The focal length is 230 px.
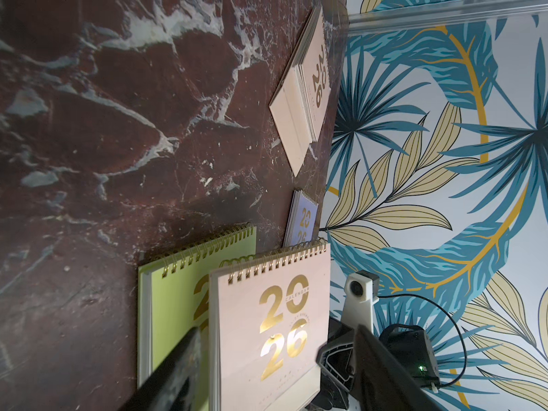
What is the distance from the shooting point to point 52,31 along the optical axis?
0.109m

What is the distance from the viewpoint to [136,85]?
146 mm

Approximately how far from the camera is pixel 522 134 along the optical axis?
529 millimetres

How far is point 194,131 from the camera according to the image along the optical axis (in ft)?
0.640

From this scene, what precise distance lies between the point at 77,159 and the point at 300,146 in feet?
1.086

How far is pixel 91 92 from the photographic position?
0.126 meters

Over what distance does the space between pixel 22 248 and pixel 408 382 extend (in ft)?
0.551

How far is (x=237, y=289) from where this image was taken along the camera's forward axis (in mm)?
177

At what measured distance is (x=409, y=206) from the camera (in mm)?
641

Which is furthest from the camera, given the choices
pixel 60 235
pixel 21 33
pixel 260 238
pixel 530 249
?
pixel 530 249

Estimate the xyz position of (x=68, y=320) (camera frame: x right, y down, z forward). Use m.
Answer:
(-0.119, 0.062, 0.135)

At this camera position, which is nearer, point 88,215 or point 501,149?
point 88,215

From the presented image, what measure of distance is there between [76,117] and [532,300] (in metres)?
0.875

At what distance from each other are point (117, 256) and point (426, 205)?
0.702 m

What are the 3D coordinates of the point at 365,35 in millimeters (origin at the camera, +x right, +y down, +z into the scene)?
(265, -459, 659)

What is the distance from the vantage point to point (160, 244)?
0.183 m

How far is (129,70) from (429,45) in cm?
74.3

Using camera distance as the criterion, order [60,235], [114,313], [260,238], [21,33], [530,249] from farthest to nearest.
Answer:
[530,249]
[260,238]
[114,313]
[60,235]
[21,33]

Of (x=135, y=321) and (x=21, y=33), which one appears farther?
(x=135, y=321)

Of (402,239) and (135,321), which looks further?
(402,239)

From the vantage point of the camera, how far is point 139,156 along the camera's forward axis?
156 millimetres

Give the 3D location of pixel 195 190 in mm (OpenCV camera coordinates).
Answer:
(-70, -12, 207)

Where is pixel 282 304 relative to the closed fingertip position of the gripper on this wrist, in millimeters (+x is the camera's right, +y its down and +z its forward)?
(6, 37, 121)

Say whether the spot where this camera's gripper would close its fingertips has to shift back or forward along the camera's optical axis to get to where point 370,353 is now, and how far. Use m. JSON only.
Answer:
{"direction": "back", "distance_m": 0.017}

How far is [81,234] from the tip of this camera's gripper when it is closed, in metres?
0.123

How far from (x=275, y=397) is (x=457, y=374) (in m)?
0.686

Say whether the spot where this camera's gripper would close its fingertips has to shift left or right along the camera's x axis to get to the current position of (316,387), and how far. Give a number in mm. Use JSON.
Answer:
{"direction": "right", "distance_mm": 51}
